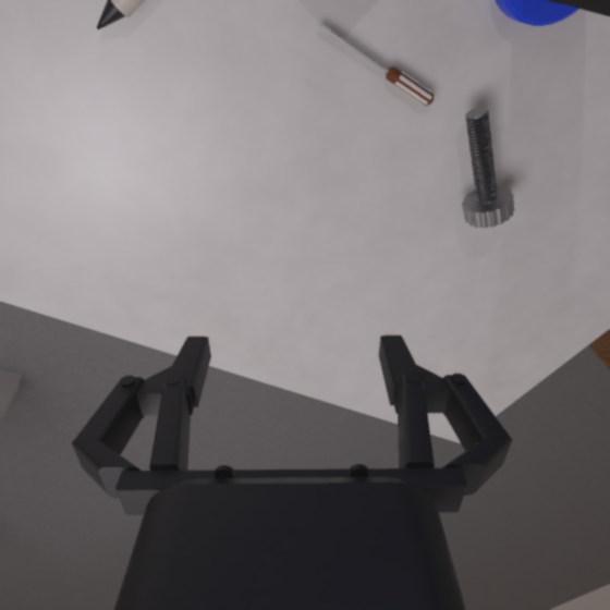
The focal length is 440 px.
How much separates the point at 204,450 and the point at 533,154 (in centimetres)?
182.0

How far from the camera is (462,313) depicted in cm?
57.1

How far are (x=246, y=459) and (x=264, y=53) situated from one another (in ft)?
6.238

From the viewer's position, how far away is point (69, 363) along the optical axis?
1.521m

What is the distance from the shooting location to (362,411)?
684 millimetres

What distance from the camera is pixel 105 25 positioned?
32.8cm

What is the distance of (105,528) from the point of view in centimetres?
229.1

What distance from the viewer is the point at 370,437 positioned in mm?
2002

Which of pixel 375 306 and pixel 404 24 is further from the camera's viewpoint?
pixel 375 306

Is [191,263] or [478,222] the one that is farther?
[191,263]

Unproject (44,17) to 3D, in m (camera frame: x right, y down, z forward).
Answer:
(-0.197, -0.216, 0.330)

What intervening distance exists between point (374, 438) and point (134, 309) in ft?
5.562

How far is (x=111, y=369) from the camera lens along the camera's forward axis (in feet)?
5.124

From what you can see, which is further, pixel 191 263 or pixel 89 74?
pixel 191 263

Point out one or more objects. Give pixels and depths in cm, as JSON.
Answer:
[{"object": "bolt", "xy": [487, 196], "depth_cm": 42.9}, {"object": "screwdriver", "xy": [390, 73], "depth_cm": 36.9}]

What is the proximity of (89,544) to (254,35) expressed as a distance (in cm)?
277.2

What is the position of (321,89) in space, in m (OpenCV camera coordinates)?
(0.015, -0.187, 0.382)

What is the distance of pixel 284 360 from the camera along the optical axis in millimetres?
593
